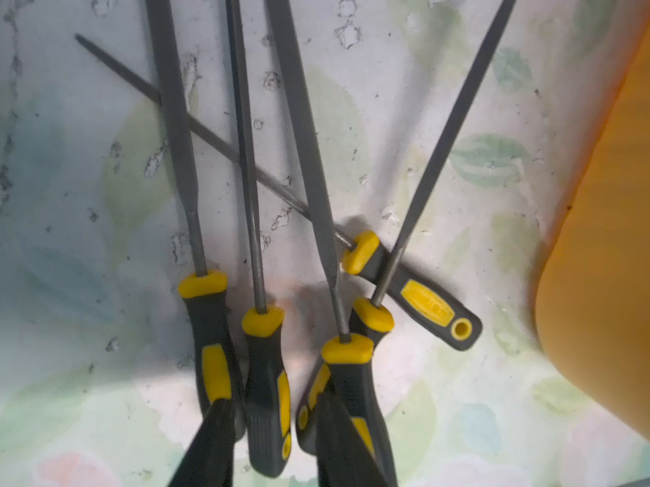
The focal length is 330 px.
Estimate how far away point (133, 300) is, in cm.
11.8
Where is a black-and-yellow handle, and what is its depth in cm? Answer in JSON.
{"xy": [267, 382], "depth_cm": 11.7}
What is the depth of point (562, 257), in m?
0.132
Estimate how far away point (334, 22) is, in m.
0.113
